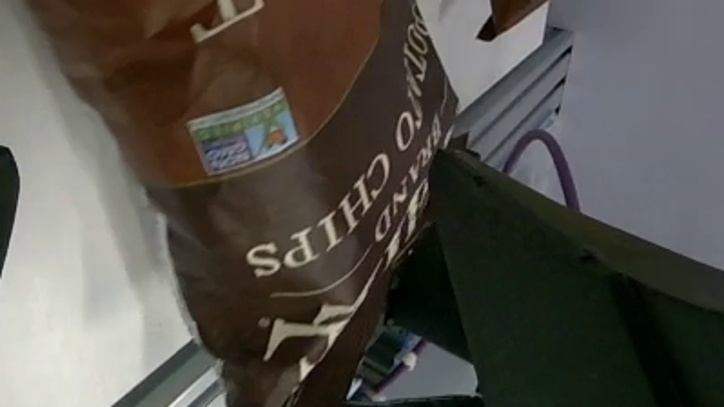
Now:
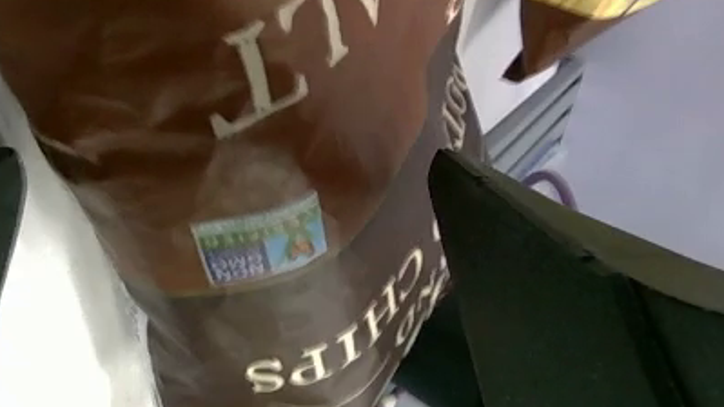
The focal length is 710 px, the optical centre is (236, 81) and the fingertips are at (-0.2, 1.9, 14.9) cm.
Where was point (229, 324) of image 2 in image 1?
[227, 210]
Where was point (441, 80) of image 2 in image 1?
[402, 24]
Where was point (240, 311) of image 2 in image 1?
[235, 197]
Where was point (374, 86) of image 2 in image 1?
[321, 7]
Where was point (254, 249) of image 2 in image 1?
[238, 138]
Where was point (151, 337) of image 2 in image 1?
[171, 240]
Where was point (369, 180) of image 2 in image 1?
[327, 81]
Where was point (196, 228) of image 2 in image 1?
[190, 123]
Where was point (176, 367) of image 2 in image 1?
[192, 262]
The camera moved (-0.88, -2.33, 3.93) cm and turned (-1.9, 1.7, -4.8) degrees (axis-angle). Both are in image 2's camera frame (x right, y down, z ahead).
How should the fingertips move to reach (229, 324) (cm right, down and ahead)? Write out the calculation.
Same point in image 1: (227, 210)
Lens distortion: small
Without the rotation = (227, 210) rotated by (1.9, -1.7, 4.8) degrees = (196, 184)
Disparity in y = 184 − 324 = -140 px
Pixels from centre = 184 − 81 = 103 px
Depth = (focal length × move down − pixels from centre × move ahead) / disparity = (710 × (-2.33) − 103 × 3.93) / (-140) = (-1654.3 − 404.79) / (-140) = -2059.09 / (-140) = 14.7 cm
Right of the camera = (x − centre x) × depth / focal length = (229 − 236) × 14.7 / 710 = -0.1 cm
Down from the camera = (y − centre y) × depth / focal length = (324 − 81) × 14.7 / 710 = 5.0 cm
Offset = (right, down, depth) − fingertips = (-0.1, 5.0, 14.7) − (-0.2, 1.9, 14.9) = (0.1, 3.1, -0.2) cm
If I closed now, would that point be between the fingertips? no
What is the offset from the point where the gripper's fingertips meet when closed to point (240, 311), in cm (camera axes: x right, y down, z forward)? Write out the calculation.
Same point in image 1: (235, 197)
Lens distortion: small
Without the rotation = (235, 197) rotated by (1.9, -1.7, 4.8) degrees = (205, 172)
Disparity in y = 172 − 311 = -139 px
Pixels from centre = 172 − 81 = 91 px
Depth = (focal length × move down − pixels from centre × move ahead) / disparity = (710 × (-2.33) − 91 × 3.93) / (-139) = (-1654.3 − 357.63) / (-139) = -2011.93 / (-139) = 14.5 cm
Right of the camera = (x − centre x) × depth / focal length = (240 − 236) × 14.5 / 710 = 0.1 cm
Down from the camera = (y − centre y) × depth / focal length = (311 − 81) × 14.5 / 710 = 4.7 cm
Offset = (right, down, depth) − fingertips = (0.1, 4.7, 14.5) − (-0.2, 1.9, 14.9) = (0.3, 2.8, -0.4) cm
If I closed now, would that point be between the fingertips? maybe
